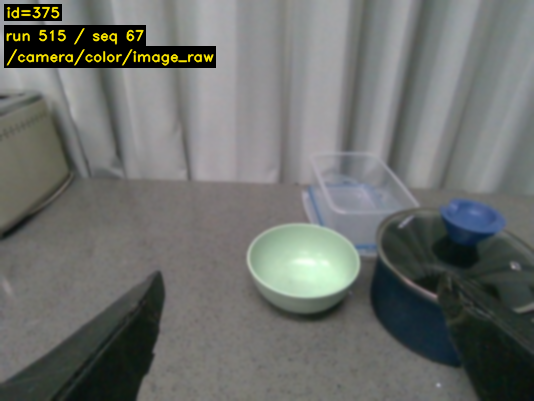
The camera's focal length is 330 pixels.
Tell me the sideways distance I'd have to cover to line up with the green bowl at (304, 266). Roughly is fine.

right 4 centimetres

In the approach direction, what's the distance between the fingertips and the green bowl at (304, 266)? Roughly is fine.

28 centimetres

